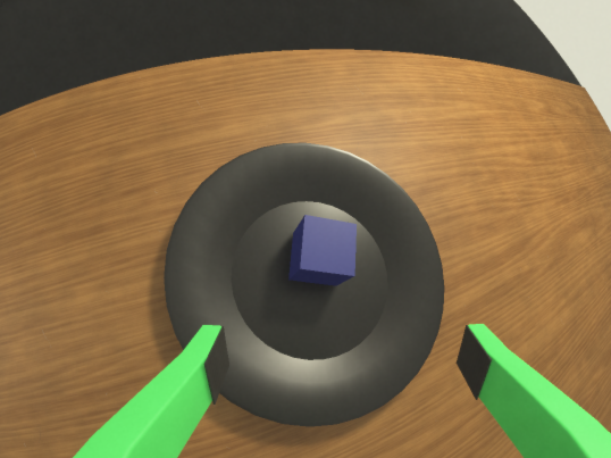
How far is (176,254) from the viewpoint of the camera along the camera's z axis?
0.213 m

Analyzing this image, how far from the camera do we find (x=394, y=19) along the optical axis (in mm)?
1938

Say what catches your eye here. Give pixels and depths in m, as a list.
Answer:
- plate [296, 323]: 0.231 m
- cube [323, 251]: 0.215 m

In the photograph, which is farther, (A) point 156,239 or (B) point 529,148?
(B) point 529,148

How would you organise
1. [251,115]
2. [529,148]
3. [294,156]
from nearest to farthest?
[294,156] → [251,115] → [529,148]

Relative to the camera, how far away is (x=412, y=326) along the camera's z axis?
0.242m

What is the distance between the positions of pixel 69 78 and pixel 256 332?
1690 millimetres

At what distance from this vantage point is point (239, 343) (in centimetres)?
21.2

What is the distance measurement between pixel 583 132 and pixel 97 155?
816mm

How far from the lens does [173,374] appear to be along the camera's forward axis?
0.277 feet

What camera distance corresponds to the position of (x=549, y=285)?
0.317 metres

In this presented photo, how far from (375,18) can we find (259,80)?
208.9cm

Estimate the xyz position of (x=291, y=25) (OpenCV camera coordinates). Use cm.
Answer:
(-8.6, -116.8, 163.5)

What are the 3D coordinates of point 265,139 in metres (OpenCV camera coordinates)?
(-0.036, -0.080, 0.282)

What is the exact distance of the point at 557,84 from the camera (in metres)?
0.532

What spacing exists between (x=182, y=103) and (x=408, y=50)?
2.016m

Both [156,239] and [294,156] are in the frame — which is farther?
[294,156]

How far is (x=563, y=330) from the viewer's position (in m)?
0.303
